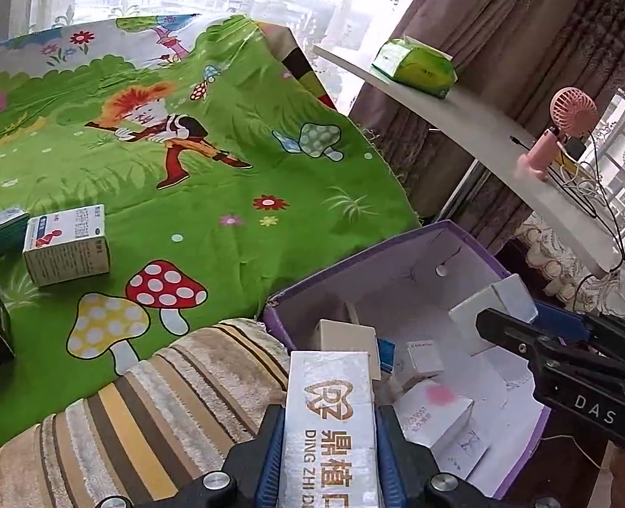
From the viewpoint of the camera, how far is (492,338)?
179mm

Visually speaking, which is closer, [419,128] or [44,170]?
[44,170]

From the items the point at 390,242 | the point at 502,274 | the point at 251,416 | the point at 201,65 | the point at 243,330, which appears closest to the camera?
the point at 251,416

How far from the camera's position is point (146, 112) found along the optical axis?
43.9 centimetres

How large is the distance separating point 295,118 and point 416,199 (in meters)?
1.02

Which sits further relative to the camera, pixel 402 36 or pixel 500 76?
pixel 500 76

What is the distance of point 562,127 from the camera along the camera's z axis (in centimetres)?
46.4

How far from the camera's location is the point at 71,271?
8.88 inches

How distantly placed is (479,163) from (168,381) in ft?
2.73

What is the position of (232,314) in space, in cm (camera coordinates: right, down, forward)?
(-6.0, 4.4, 25.7)

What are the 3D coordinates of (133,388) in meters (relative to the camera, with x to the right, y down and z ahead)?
(-0.090, 0.062, 0.148)

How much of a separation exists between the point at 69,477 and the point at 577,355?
9.00 inches

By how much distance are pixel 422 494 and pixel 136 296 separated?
240mm

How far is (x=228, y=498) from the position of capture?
6.6cm

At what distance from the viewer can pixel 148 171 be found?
0.35 metres

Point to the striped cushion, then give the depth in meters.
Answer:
(117, 459), 0.106 meters

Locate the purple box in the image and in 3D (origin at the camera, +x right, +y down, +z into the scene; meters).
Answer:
(334, 285), at (0.021, 0.029, 0.333)

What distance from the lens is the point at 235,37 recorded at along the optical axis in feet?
1.56

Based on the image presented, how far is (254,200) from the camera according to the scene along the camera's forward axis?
0.36m

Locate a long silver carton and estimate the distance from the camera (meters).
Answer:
(330, 456), 0.092 meters
